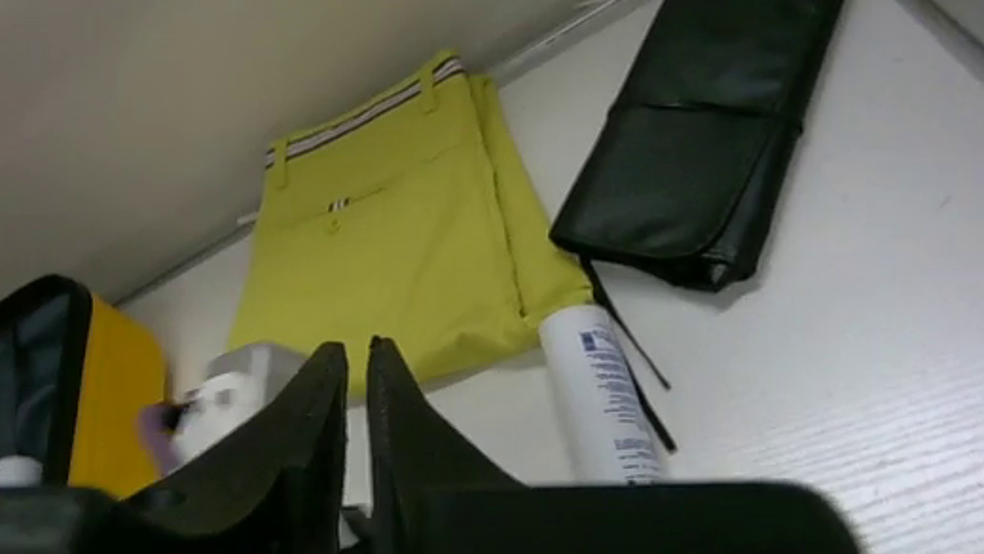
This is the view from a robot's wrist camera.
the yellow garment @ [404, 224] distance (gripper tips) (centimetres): 43.2
